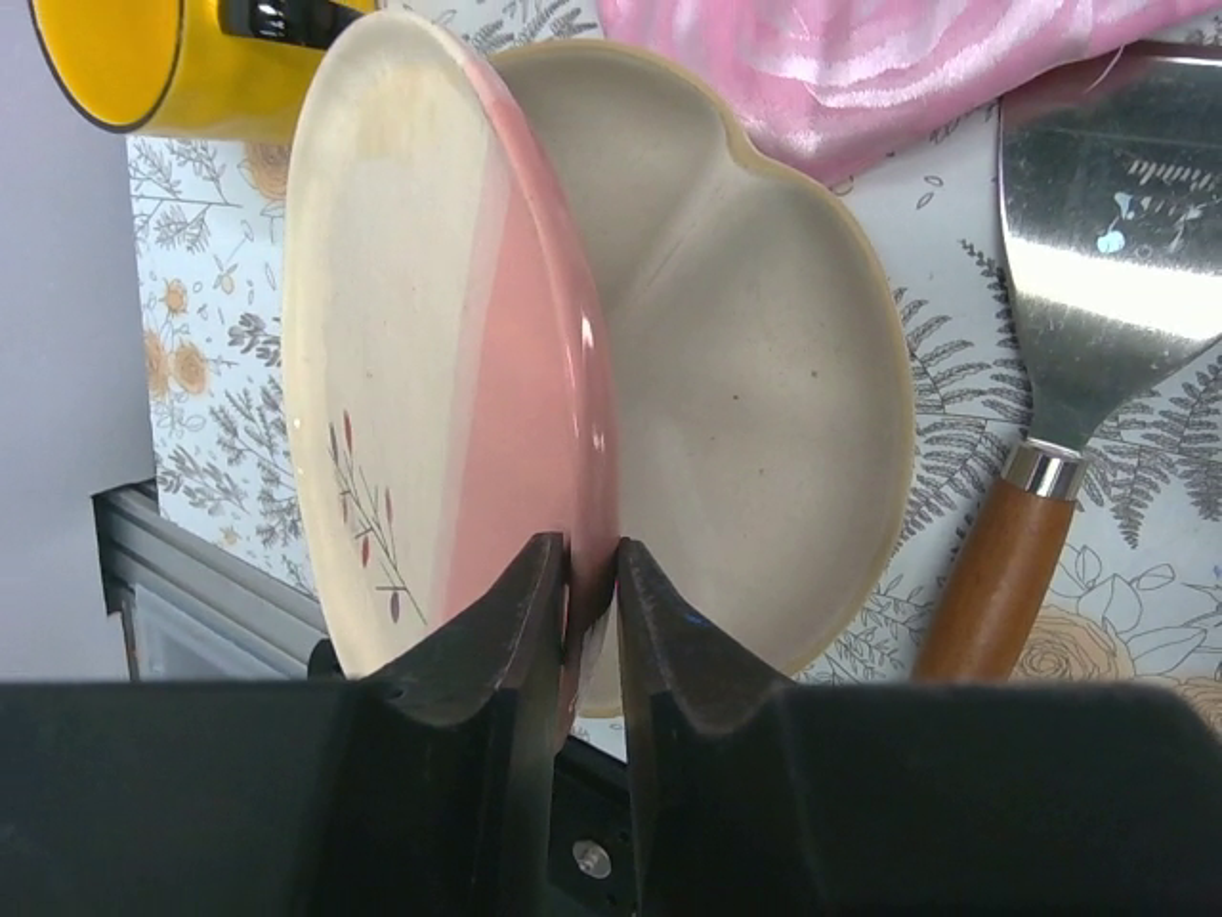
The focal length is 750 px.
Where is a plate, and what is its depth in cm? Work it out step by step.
Location: (760, 354)
Edges: (659, 57), (823, 646)
Size in pixels = √((823 - 659)² + (646 - 57)²) = 611 px
Real size ≈ 17.5 cm
Distance = focal length × real size / size in pixels = 750 × 17.5 / 611 = 21.5 cm
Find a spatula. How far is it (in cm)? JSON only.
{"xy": [1110, 182], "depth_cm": 18.6}
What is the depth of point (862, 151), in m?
0.200
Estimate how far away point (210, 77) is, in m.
0.235
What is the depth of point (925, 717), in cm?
3.3
